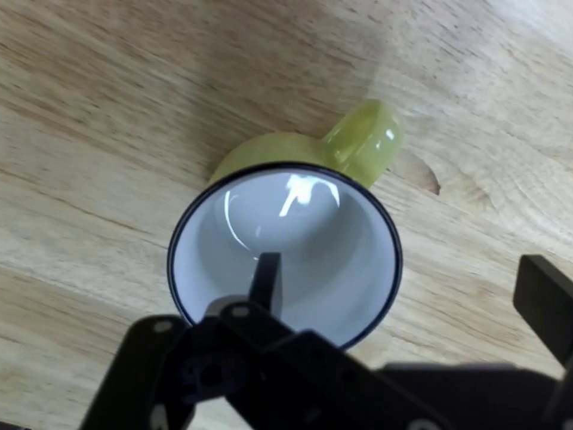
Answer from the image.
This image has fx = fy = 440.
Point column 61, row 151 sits 25 cm from the camera.
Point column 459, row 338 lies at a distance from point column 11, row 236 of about 29 cm.
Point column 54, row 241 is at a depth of 27 cm.
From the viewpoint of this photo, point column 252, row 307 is 12 cm away.
